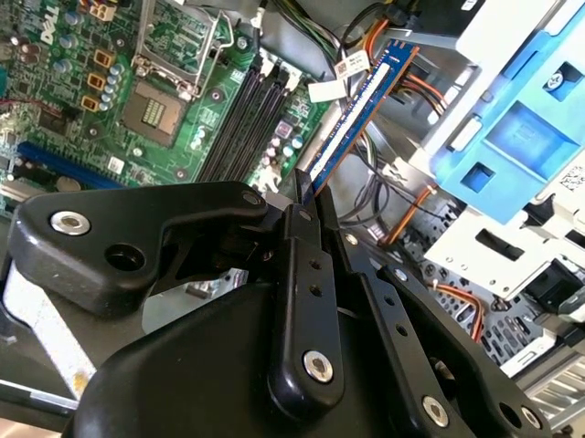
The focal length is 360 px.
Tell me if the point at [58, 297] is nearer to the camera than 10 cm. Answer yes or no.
yes
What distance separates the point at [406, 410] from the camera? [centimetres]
approximately 7 cm
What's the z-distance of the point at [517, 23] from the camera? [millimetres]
approximately 128 mm
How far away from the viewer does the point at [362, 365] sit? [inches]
approximately 3 in
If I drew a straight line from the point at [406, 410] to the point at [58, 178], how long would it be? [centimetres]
approximately 34 cm
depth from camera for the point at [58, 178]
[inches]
approximately 12 in
